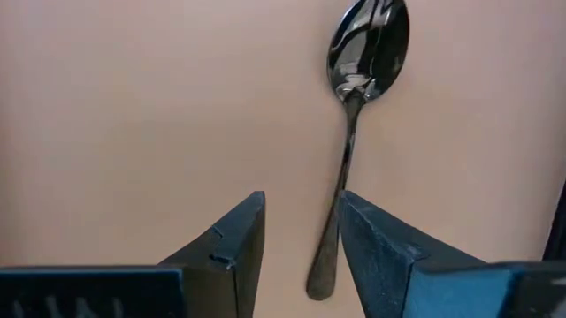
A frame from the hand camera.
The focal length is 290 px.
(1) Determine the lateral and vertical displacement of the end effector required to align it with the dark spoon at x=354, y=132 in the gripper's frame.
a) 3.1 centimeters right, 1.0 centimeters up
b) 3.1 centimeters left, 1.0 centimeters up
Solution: a
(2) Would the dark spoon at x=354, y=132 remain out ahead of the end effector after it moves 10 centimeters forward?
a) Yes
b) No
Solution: b
